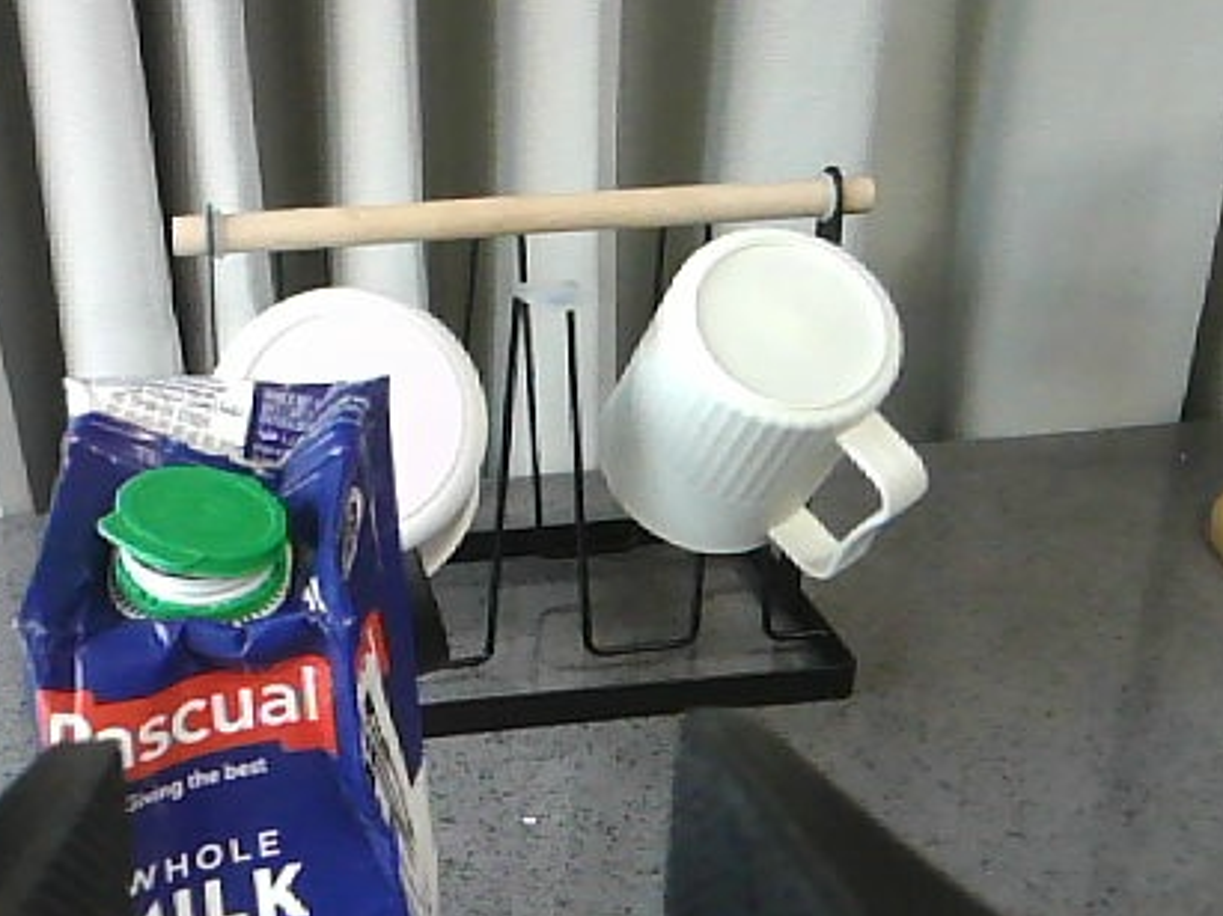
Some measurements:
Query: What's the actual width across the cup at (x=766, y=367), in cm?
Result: About 9.7 cm.
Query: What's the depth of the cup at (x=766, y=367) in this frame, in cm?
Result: About 44.9 cm.
